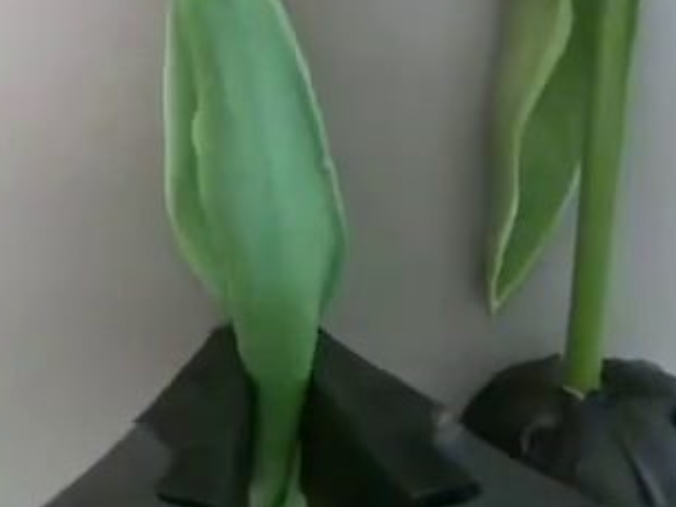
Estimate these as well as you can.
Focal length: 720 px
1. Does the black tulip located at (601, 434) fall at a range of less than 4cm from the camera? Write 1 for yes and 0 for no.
0
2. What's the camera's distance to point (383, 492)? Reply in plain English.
It's about 6.6cm away.
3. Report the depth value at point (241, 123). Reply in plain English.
I'd estimate 8.2cm.
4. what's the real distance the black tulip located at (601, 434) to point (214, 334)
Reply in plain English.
About 4.9cm.
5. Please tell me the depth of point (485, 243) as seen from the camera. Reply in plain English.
About 10.6cm from the camera.
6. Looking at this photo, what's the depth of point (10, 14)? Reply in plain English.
Point (10, 14) sits about 8.0cm away.
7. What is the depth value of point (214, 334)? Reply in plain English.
It's roughly 9.8cm from the lens.
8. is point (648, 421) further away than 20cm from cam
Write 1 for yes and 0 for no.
0
